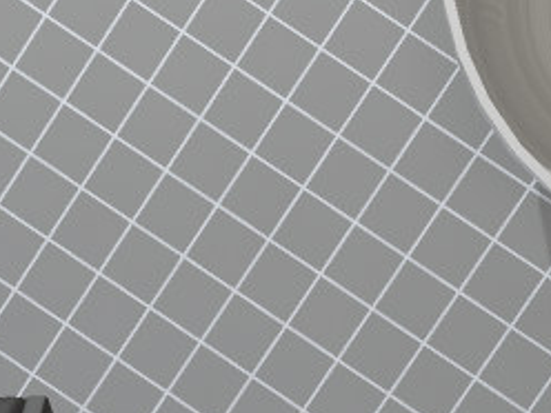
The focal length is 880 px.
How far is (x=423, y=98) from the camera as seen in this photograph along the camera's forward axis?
346mm

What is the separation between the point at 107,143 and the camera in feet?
1.18

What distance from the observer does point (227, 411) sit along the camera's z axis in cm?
35.1

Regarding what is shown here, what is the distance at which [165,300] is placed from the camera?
0.35 meters

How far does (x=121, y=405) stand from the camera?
356mm

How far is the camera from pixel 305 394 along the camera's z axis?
0.35m
